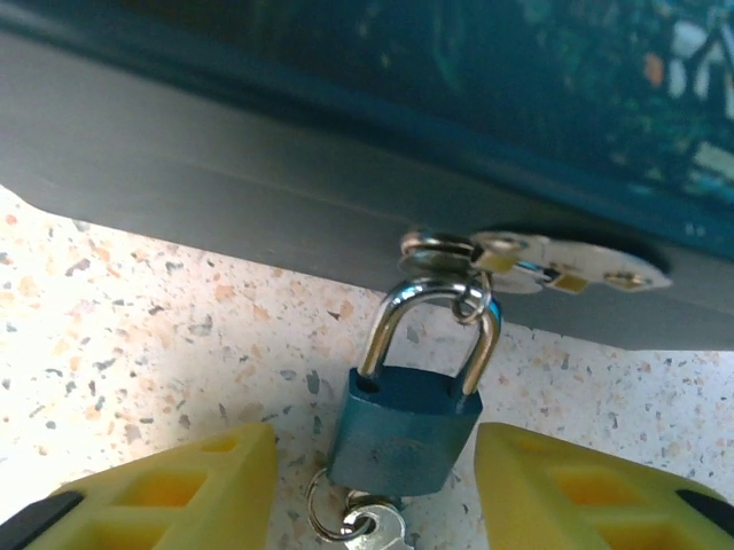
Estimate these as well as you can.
> Which is more near to the fingers, the padlock or the silver shackle?
The padlock.
> Compute the distance between the fingertips and the key at pixel column 388, row 533. A rough figure will do.
Approx. 23 mm.
